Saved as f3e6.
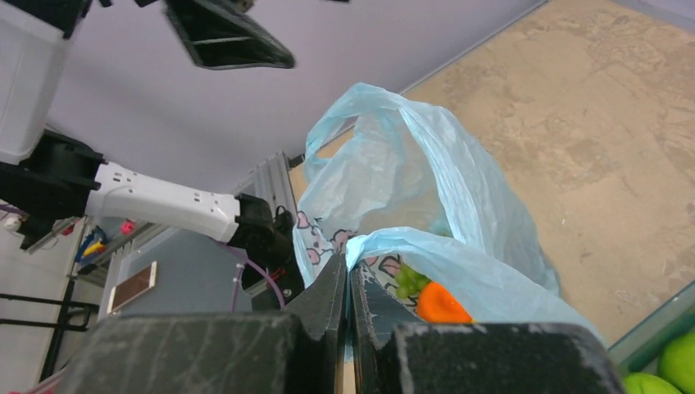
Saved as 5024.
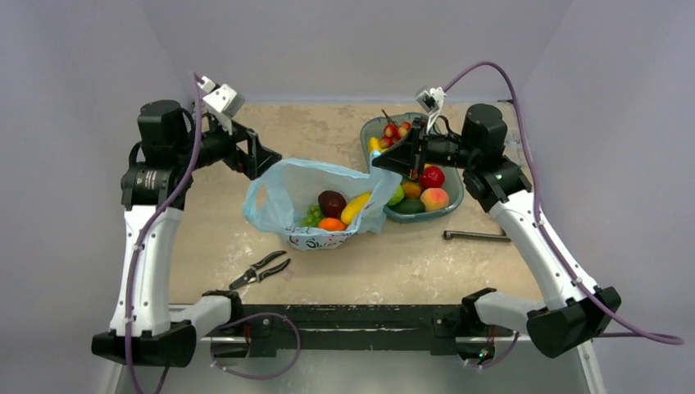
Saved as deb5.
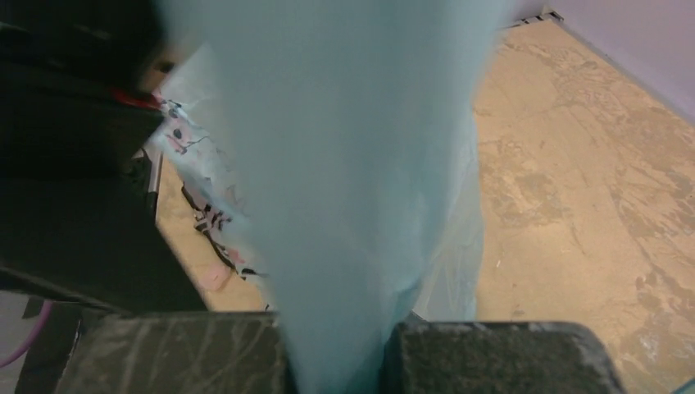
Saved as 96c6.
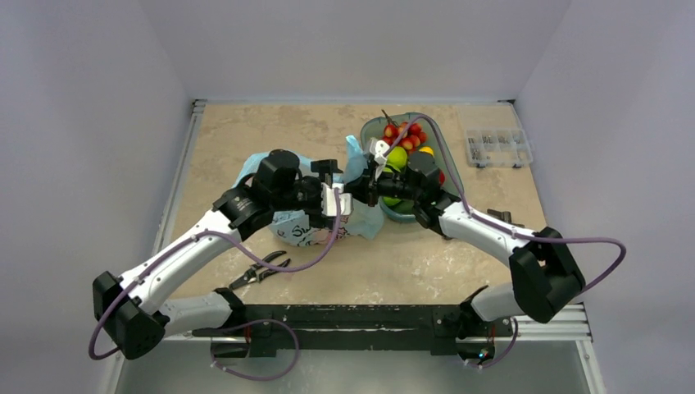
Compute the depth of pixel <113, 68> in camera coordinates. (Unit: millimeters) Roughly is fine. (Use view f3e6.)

636 mm

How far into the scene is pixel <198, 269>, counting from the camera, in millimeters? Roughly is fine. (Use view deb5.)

403 mm

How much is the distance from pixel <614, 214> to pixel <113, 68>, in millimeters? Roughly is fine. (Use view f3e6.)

830 mm

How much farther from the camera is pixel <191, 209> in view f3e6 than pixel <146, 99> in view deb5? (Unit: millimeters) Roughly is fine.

379 mm

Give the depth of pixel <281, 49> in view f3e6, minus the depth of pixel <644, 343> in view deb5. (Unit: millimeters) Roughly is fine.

-45 mm

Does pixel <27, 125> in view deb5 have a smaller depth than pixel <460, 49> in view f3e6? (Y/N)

Y

